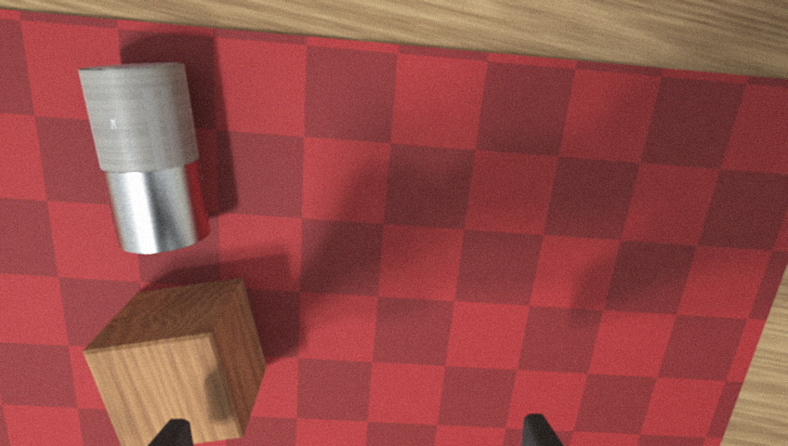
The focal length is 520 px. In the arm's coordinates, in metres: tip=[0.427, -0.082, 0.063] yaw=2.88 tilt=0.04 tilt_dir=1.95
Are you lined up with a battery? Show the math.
Battery: at (147, 154)
Spot straight below the gripper: (362, 337)
Gap right in the picture: about -0.054 m
Gap up in the picture: about 0.073 m
Picture right, in the arm's axes = (cos(yaw), sin(yaw)) = (cos(2.88), sin(2.88)) = (-0.966, 0.259)
Picture up, in the arm's axes = (-sin(yaw), cos(yaw)) = (-0.259, -0.966)
Move = gap right * picture right + gap up * picture up = -0.054 * (-0.966, 0.259) + 0.073 * (-0.259, -0.966) = (0.033, -0.085) m
Goal = tip + move = (0.427, -0.082) + (0.033, -0.085) = (0.460, -0.167) m
Length of the move = sqrt(0.033^2 + (-0.085)^2) = 0.091 m
Lined up (within 0.02 m)? 0.091 >= 0.02, so no
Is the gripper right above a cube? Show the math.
Cube: at (180, 362)
Spot straight below the gripper: (362, 337)
Gap right in the picture: about -0.049 m
Gap up in the picture: about 0.016 m (as if seen from straight overhead; perspective puts the point's pixel below the landing spot)
Picture right, in the arm's axes = (cos(yaw), sin(yaw)) = (cos(2.88), sin(2.88)) = (-0.966, 0.259)
Picture up, in the arm's axes = (-sin(yaw), cos(yaw)) = (-0.259, -0.966)
Move = gap right * picture right + gap up * picture up = -0.049 * (-0.966, 0.259) + 0.016 * (-0.259, -0.966) = (0.043, -0.028) m
Goal = tip + move = (0.427, -0.082) + (0.043, -0.028) = (0.470, -0.110) m
Length of the move = sqrt(0.043^2 + (-0.028)^2) = 0.051 m
Lined up (within 0.02 m)? 0.051 >= 0.02, so no
